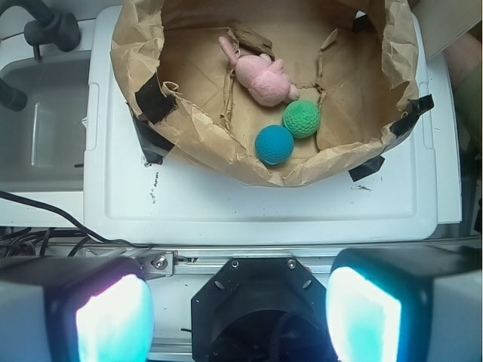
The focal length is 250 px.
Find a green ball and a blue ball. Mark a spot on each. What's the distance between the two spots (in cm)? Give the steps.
Green ball: at (302, 120), depth ≈ 25.2 cm
Blue ball: at (273, 145), depth ≈ 25.4 cm
Gap in the image plane ≈ 3.9 cm
Depth gap = 25.4 - 25.2 = 0.2 cm
Distance = √(gap in the image plane² + depth gap²) = √(3.9² + 0.2²) = 3.9 cm
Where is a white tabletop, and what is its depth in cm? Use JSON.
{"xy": [249, 197], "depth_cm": 28.2}
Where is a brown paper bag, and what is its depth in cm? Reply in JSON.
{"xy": [227, 154], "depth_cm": 16.8}
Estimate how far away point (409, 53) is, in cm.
18.6
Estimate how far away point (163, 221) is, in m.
0.283
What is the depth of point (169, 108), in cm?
17.0
